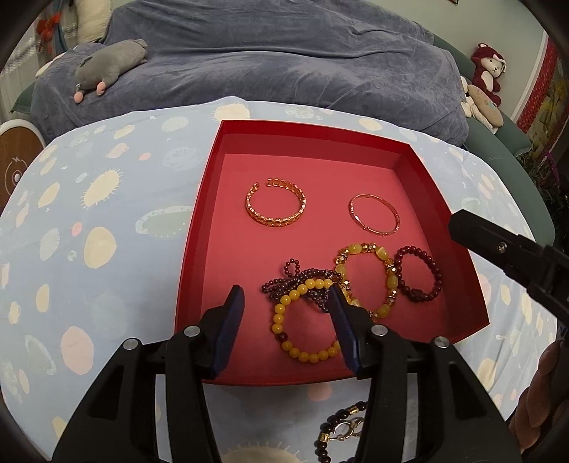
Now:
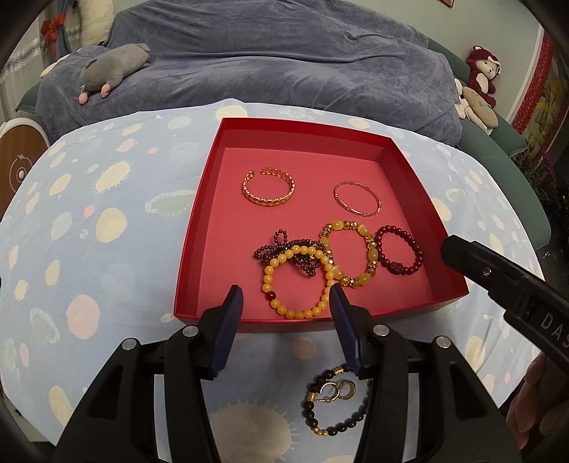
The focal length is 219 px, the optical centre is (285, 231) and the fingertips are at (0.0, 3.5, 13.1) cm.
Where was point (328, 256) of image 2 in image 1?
[345, 288]
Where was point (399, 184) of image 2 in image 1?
[417, 195]
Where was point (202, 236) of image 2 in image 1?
[202, 258]
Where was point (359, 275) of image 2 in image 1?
[378, 307]
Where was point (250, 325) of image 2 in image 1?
[262, 377]
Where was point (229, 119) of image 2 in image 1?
[230, 121]
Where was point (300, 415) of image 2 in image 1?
[312, 453]
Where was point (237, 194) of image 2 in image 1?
[240, 211]
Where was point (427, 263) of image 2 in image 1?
[447, 287]
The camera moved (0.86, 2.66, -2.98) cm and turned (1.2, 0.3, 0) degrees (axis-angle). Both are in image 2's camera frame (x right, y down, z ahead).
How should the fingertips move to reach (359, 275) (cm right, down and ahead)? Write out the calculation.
In image 1: (378, 307)
Lens distortion: too large to triangulate
Depth: about 19.6 cm
Right of the camera: about 7.1 cm
Down from the camera: about 4.2 cm
From the fingertips = (right, down, depth) - fingertips = (7.1, 4.2, 19.6) - (0.0, 3.5, 13.1) = (7.1, 0.7, 6.5) cm
If I closed now, would that point be between the fingertips? no
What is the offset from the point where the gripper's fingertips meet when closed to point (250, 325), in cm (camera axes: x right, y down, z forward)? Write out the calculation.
In image 1: (262, 377)
Lens distortion: too large to triangulate
Depth: about 12.7 cm
Right of the camera: about -2.1 cm
Down from the camera: about 5.9 cm
From the fingertips = (right, down, depth) - fingertips = (-2.1, 5.9, 12.7) - (0.0, 3.5, 13.1) = (-2.1, 2.4, -0.4) cm
If I closed now, would that point be between the fingertips? no
